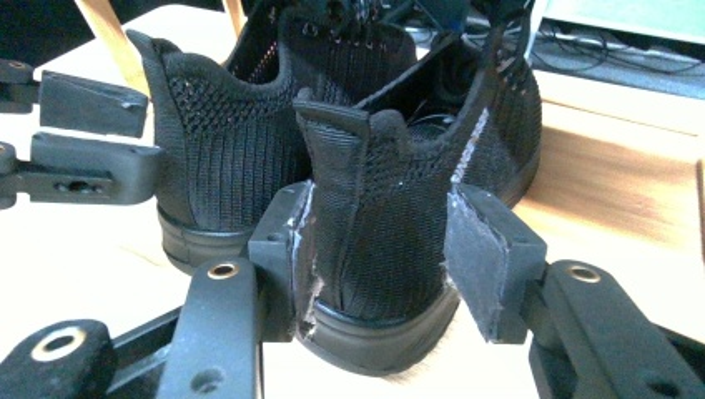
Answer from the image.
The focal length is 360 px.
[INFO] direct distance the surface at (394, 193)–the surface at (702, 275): 20.0 centimeters
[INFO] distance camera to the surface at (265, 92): 17.5 centimeters
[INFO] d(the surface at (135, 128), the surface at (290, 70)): 8.2 centimeters
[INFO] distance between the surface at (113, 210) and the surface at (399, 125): 24.8 centimeters
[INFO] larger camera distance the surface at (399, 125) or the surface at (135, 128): the surface at (135, 128)
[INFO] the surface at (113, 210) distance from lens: 26.6 centimeters
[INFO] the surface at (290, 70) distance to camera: 19.6 centimeters
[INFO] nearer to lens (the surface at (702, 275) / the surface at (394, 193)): the surface at (394, 193)
